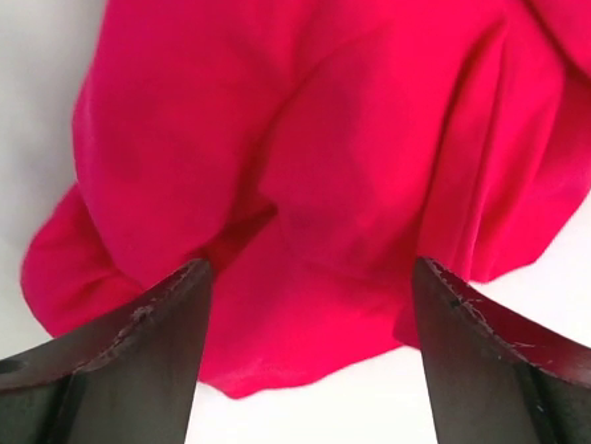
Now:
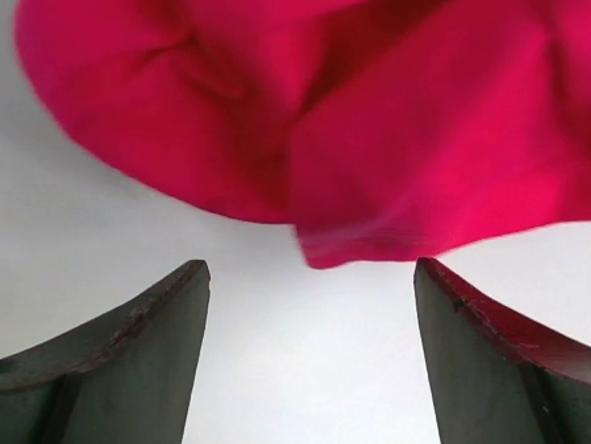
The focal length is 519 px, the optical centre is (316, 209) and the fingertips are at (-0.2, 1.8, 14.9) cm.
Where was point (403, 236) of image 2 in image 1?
[281, 371]
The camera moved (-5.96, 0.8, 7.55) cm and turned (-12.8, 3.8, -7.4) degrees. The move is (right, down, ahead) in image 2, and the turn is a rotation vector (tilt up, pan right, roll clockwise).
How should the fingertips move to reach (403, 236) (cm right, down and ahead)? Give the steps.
In image 1: (281, 371)
Lens distortion: small
With the camera's turn undone = (281, 371) rotated by (12.8, -3.8, 7.4) degrees = (236, 243)
Disparity in x = 236 − 403 = -167 px
Pixels from centre = 236 − 316 = -80 px
Depth = (focal length × move right − pixels from centre × move ahead) / disparity = (519 × (-5.96) − (-80) × 7.55) / (-167) = (-3093.24 − (-604)) / (-167) = -2489.24 / (-167) = 14.9 cm
Right of the camera = (x − centre x) × depth / focal length = (403 − 316) × 14.9 / 519 = 2.5 cm
Down from the camera = (y − centre y) × depth / focal length = (236 − 209) × 14.9 / 519 = 0.8 cm
Offset = (right, down, depth) − fingertips = (2.5, 0.8, 14.9) − (-0.2, 1.8, 14.9) = (2.7, -1.0, 0.0) cm
Would the fingertips close on that exact spot? maybe
